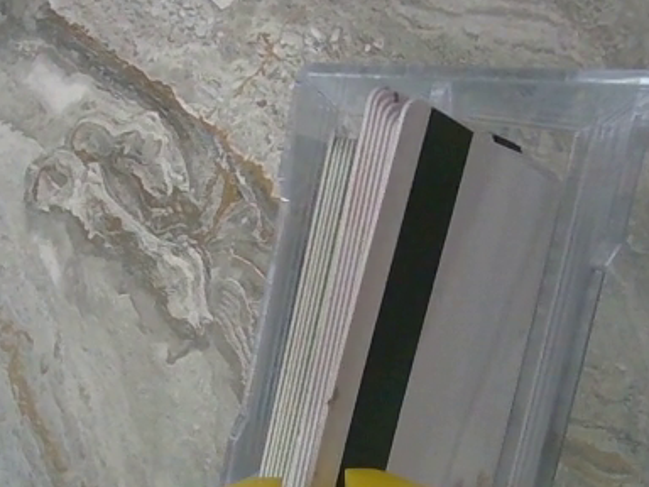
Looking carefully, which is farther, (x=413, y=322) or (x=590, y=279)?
(x=590, y=279)

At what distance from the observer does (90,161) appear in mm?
231

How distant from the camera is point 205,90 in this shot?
0.673 feet

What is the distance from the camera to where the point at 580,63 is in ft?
0.491

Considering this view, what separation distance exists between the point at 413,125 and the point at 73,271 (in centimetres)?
17.5

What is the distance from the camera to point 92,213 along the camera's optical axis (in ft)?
0.753

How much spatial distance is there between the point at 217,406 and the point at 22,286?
0.102 m

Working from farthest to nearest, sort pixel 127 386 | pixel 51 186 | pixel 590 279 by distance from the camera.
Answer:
pixel 51 186 → pixel 127 386 → pixel 590 279

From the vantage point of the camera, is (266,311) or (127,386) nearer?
(266,311)

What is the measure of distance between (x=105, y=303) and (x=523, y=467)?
14.6 centimetres

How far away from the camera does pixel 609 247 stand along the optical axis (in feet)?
0.474

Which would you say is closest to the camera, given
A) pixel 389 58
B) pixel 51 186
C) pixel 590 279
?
pixel 590 279

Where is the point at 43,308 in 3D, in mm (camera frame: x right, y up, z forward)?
(-105, -24, 241)

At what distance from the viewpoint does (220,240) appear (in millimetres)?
200

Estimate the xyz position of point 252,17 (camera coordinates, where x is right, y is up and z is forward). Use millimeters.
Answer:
(-21, 67, 197)

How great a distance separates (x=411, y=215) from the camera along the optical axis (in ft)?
0.321

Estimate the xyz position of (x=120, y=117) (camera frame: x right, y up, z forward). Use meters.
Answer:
(-0.070, 0.043, 0.224)

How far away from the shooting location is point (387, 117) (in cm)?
9.6

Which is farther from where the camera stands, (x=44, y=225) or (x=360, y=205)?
(x=44, y=225)

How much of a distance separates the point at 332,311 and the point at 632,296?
0.258 ft

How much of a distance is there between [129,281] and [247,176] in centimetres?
5.9

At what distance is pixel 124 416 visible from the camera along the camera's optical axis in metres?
0.219

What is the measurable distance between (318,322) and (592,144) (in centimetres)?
8.4
